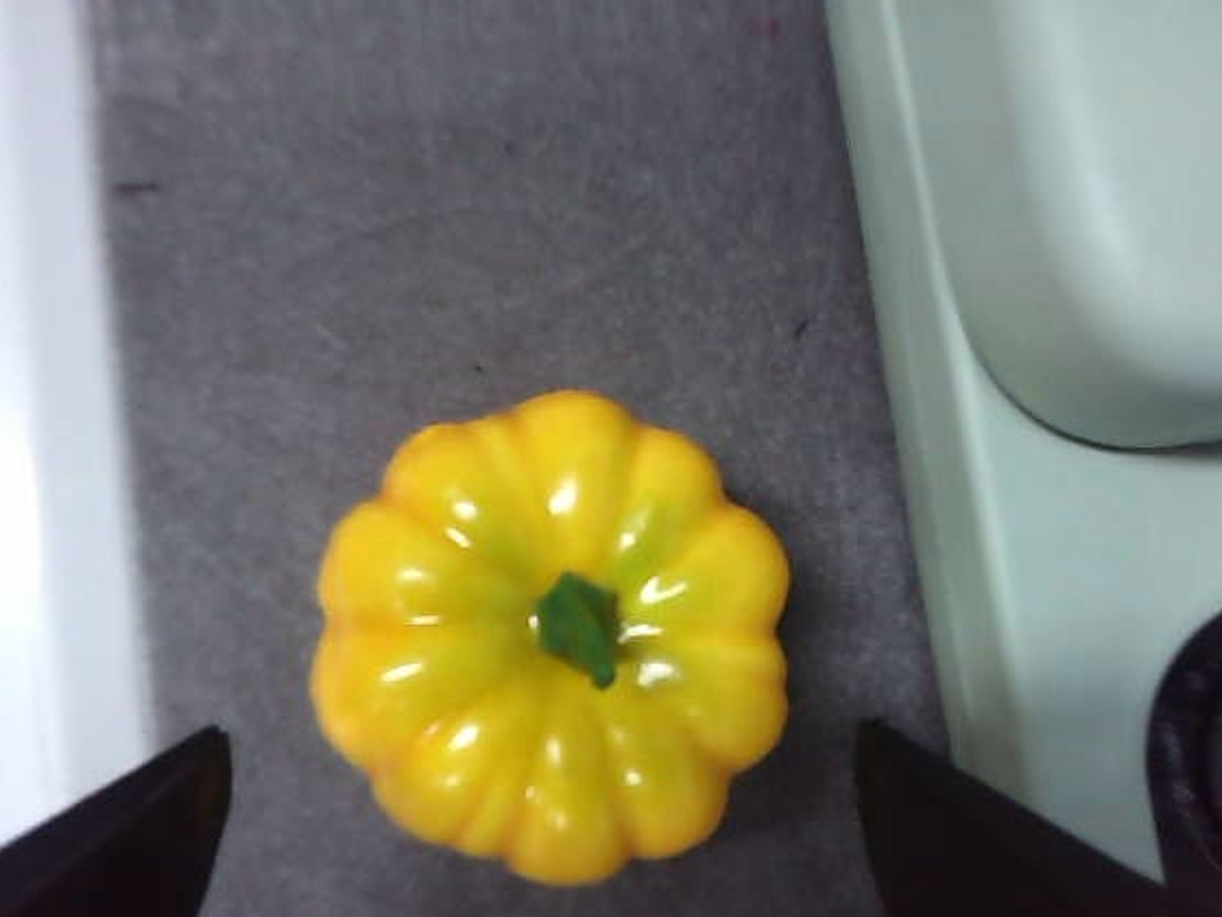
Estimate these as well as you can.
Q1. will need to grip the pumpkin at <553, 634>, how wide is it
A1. about 0.071 m

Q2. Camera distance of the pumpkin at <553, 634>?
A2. about 0.146 m

